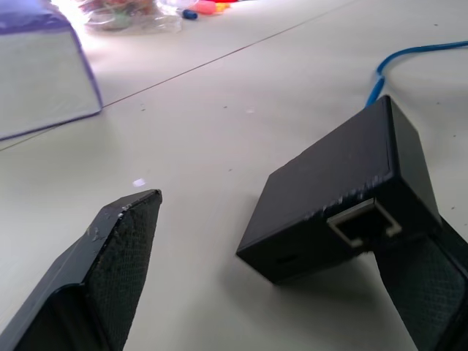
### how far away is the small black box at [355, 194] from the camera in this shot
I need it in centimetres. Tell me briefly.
Roughly 6.6 cm.

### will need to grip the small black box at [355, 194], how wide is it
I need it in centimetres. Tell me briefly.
5.4 cm wide.

